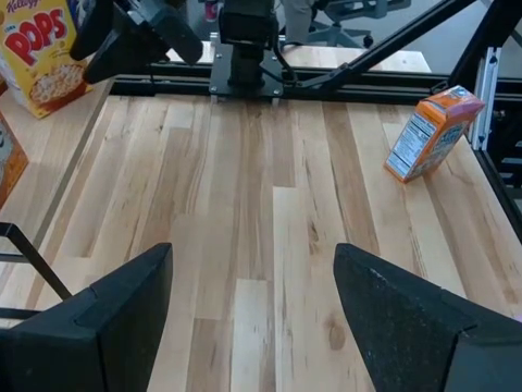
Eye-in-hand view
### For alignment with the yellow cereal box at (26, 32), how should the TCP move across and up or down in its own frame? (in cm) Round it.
left by 19 centimeters / up by 9 centimeters

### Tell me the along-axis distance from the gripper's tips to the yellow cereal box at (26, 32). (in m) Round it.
about 0.25 meters

